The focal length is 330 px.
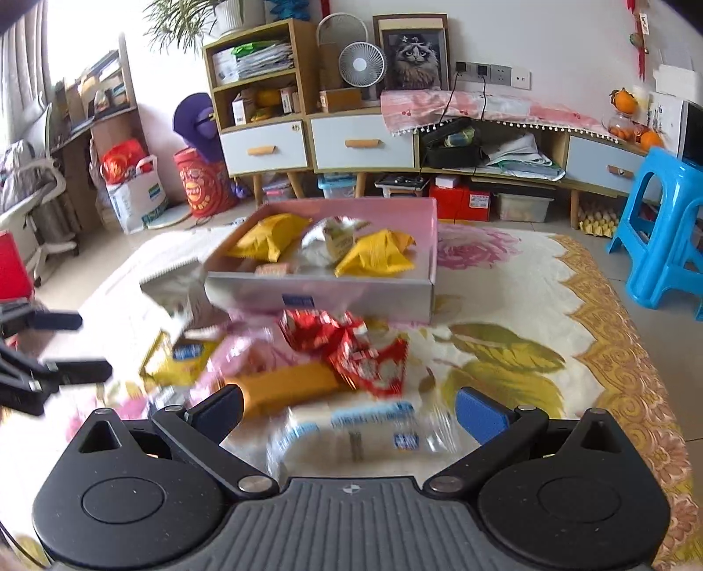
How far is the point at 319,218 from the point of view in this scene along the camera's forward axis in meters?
0.458

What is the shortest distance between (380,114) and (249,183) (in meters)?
0.680

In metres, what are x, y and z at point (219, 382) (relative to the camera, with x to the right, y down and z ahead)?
(-0.102, 0.056, 0.231)

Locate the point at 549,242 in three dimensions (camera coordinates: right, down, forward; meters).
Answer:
(0.277, -0.096, 0.394)

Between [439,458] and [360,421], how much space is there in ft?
0.196

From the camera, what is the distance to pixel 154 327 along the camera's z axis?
1.111ft

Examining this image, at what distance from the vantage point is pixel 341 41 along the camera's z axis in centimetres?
95.8

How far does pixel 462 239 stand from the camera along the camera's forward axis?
0.409 metres

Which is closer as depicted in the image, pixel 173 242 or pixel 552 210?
pixel 173 242

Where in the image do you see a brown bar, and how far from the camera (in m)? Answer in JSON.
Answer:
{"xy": [285, 388], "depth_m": 0.233}

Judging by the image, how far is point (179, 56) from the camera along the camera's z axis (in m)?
1.087

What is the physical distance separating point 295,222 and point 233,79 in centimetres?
102.4

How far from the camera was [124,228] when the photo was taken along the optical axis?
1.495 meters

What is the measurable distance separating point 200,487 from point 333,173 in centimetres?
132.9

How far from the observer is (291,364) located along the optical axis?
0.872ft

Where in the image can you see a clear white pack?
(360, 432)

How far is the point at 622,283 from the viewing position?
0.795 metres

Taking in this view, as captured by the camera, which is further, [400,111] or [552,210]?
[552,210]

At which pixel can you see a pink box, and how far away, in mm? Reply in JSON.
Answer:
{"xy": [352, 294], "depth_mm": 289}

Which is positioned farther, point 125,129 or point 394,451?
point 125,129
